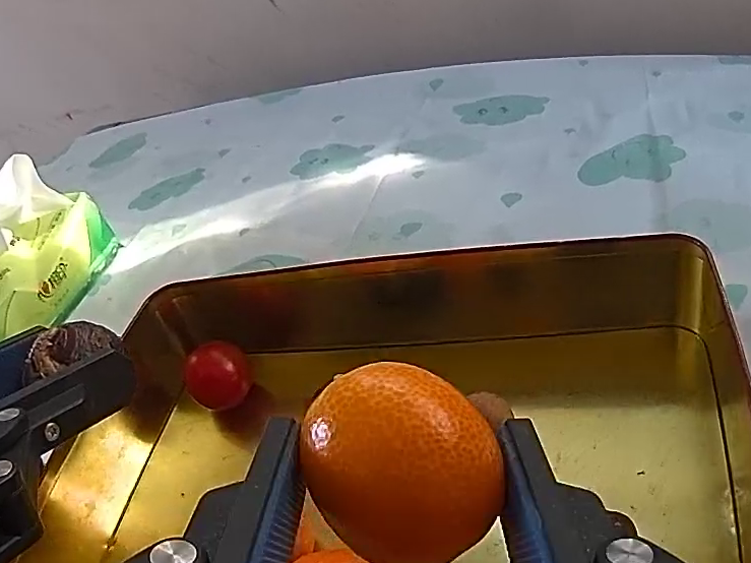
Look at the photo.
Input: If the robot pushed the red cherry tomato @ (217, 376) sideways toward the orange @ (398, 458), would it push to the left or right, as seen by the camera?
[a] left
[b] right
Output: [b]
Input: Suppose a caption reads 'the red cherry tomato @ (217, 376) appears on the right side of the orange @ (398, 458)'. Is the caption correct?
[a] no
[b] yes
Output: [a]
Input: Is the sign of range_to(the orange @ (398, 458)) minus range_to(the red cherry tomato @ (217, 376)) negative or positive?
[a] positive
[b] negative
Output: [b]
Input: To focus on the orange @ (398, 458) instead of the red cherry tomato @ (217, 376), should a photographer set the lens nearer or farther?
[a] farther
[b] nearer
Output: [b]
